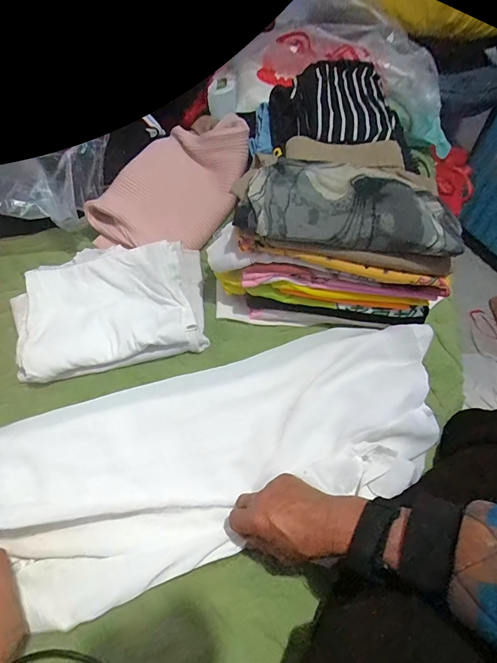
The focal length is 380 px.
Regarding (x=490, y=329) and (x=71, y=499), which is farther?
(x=490, y=329)

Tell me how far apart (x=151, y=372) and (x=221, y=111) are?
24.28 inches

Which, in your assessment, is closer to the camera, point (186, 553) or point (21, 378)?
point (186, 553)

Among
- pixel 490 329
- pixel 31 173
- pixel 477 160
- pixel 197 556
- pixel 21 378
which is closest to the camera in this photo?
pixel 197 556

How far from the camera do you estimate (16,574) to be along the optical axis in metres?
0.37

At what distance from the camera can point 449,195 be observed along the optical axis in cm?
106.3

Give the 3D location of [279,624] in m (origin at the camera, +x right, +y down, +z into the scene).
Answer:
(0.031, 0.289, 0.372)

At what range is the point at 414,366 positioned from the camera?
19.85 inches

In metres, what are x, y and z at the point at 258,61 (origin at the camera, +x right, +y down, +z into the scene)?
(0.021, -0.573, 0.800)

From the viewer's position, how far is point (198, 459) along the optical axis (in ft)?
1.41

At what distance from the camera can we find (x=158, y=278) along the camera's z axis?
1.761 feet

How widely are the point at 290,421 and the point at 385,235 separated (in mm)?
243

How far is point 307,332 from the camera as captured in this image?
564 millimetres

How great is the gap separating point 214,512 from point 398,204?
40.5cm

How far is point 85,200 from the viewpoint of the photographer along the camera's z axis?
60.2 cm

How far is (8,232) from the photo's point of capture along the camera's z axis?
2.084ft

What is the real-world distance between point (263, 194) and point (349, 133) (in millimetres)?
205

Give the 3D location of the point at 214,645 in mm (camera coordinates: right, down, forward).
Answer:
(-32, 298, 358)

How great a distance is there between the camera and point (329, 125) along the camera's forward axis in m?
0.55

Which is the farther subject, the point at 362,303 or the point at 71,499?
the point at 362,303

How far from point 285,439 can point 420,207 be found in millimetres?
319

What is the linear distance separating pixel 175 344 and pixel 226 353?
75 mm

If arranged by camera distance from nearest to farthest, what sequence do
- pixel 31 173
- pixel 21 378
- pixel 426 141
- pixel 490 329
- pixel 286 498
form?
pixel 286 498 < pixel 21 378 < pixel 31 173 < pixel 426 141 < pixel 490 329
